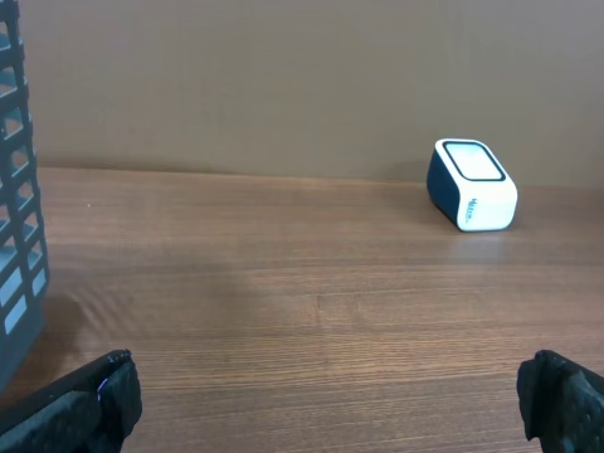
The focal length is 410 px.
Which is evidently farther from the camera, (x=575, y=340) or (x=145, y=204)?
(x=145, y=204)

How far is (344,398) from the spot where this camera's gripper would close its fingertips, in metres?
0.218

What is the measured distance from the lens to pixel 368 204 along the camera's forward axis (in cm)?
56.7

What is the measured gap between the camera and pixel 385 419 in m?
0.278

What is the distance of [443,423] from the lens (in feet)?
0.910

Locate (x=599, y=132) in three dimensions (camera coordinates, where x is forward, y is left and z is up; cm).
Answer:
(63.8, -49.7, 15.7)

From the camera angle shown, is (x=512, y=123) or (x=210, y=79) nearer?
(x=210, y=79)

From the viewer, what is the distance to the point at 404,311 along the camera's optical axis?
37.8cm

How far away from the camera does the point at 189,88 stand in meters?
0.559

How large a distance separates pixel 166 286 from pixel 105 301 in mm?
51

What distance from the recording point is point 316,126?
59.8 cm

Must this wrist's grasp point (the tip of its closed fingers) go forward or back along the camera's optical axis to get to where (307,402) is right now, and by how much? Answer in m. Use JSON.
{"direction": "forward", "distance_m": 0.193}

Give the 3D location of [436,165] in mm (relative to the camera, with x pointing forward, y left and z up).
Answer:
(558, -188, 85)

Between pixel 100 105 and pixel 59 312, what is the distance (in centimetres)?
32.2

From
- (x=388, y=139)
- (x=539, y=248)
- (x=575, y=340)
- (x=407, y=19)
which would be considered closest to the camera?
(x=575, y=340)

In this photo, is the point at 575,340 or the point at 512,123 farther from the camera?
the point at 512,123

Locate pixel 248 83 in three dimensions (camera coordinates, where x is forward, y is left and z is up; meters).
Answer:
(0.561, 0.071, 0.194)

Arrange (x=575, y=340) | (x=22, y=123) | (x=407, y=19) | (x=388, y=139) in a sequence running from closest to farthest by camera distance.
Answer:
(x=22, y=123) → (x=575, y=340) → (x=407, y=19) → (x=388, y=139)

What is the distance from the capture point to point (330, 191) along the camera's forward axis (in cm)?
59.4

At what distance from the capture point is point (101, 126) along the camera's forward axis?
0.577 meters

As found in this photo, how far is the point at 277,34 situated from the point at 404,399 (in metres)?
0.458

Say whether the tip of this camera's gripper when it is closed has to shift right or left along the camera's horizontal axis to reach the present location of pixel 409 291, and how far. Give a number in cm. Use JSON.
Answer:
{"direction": "right", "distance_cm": 10.2}

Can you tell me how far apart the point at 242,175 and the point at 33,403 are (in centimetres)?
55.9

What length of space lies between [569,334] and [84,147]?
633 mm

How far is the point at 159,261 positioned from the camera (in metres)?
0.419

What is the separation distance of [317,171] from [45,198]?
0.356 metres

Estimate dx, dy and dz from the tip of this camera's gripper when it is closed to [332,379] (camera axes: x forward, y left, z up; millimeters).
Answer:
(211, -17, -81)
